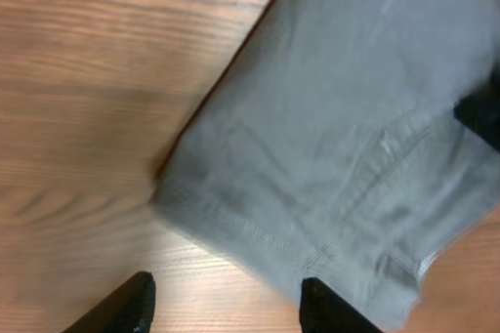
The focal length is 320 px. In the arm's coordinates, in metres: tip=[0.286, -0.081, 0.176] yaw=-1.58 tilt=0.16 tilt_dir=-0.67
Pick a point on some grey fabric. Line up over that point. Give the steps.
Grey fabric: at (331, 177)
Spot straight below the gripper: (207, 147)
Gap right in the picture: about 0.109 m
Gap up in the picture: about -0.029 m
Picture right, in the arm's axes = (cos(yaw), sin(yaw)) = (cos(-1.58), sin(-1.58)) = (-0.009, -1.000)
Picture up, in the arm's axes = (-sin(yaw), cos(yaw)) = (1.000, -0.009)
Move = gap right * picture right + gap up * picture up = 0.109 * (-0.009, -1.000) + (-0.029) * (1.000, -0.009) = (-0.030, -0.109) m
Target = tip + move = (0.286, -0.081) + (-0.030, -0.109) = (0.256, -0.190) m
Distance to move = sqrt((-0.030)^2 + (-0.109)^2) = 0.113 m
Lined up before the move (within 0.02 m)? 0.113 >= 0.02, so no
